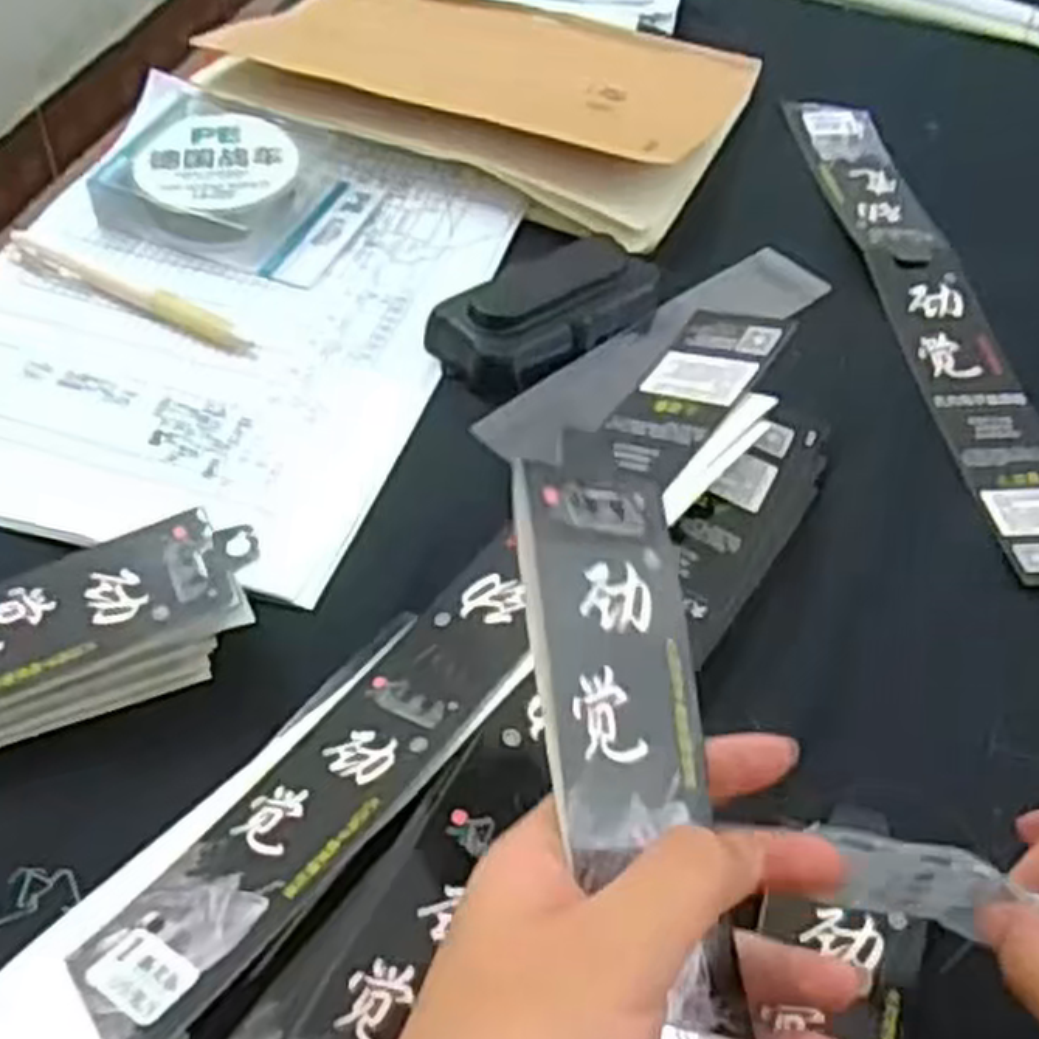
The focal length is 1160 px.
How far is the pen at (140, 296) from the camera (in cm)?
50.8
